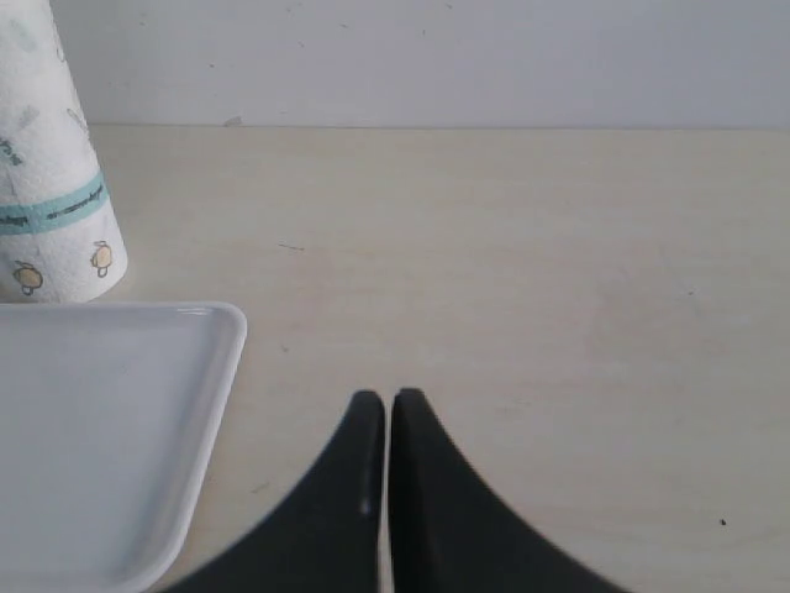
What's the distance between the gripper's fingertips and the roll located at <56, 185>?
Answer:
344 mm
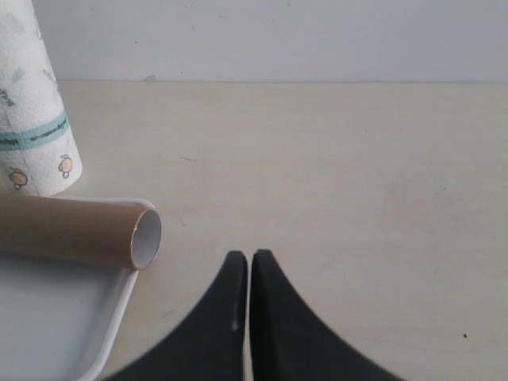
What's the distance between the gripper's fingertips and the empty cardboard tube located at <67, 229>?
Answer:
236 mm
